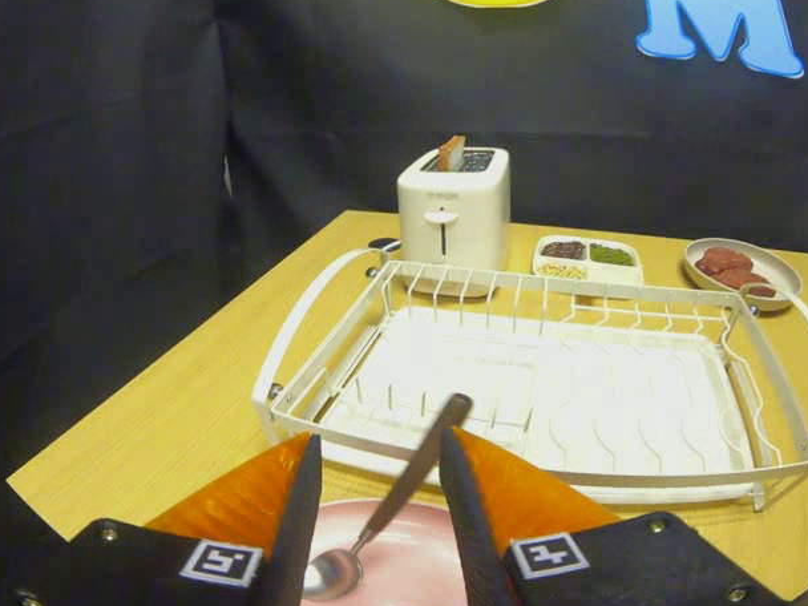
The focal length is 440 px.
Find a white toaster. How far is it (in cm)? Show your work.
Pixel: (453, 203)
Opposite edges: (399, 209), (509, 209)
Span in pixels = 509 − 399 = 110 px
Real span ≈ 13.0 cm
Distance = focal length × real span / span in pixels = 440 × 13.0 / 110 = 52.0 cm
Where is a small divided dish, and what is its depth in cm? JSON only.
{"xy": [572, 257], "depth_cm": 60.1}
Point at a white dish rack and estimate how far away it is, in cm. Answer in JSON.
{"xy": [618, 376], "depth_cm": 36.3}
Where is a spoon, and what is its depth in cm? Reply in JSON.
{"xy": [335, 569], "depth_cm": 19.3}
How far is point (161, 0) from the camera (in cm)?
63.4
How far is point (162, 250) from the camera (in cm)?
81.4
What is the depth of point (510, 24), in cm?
64.5
